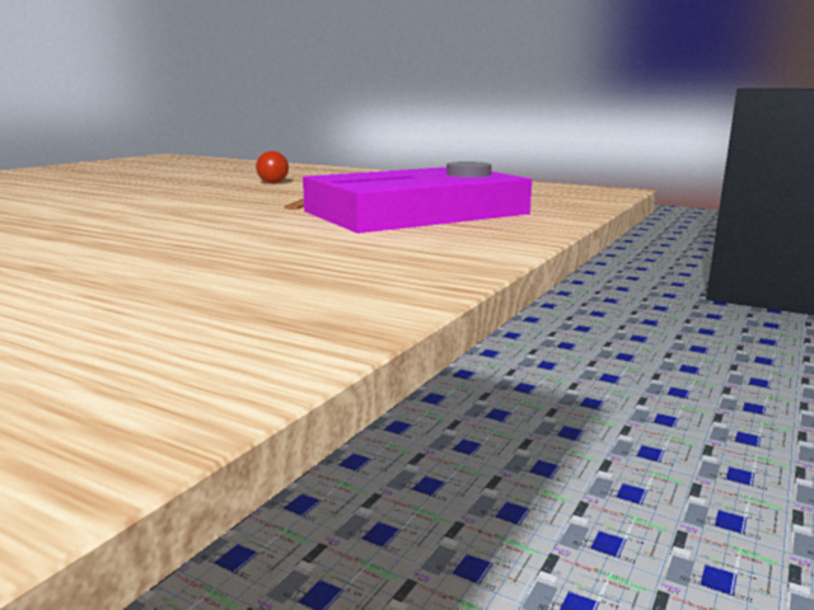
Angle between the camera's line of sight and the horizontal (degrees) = 18
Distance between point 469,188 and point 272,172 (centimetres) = 33.0
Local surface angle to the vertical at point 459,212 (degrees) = 0
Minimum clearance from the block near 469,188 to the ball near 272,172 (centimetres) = 19.2
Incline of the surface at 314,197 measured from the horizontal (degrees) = 90
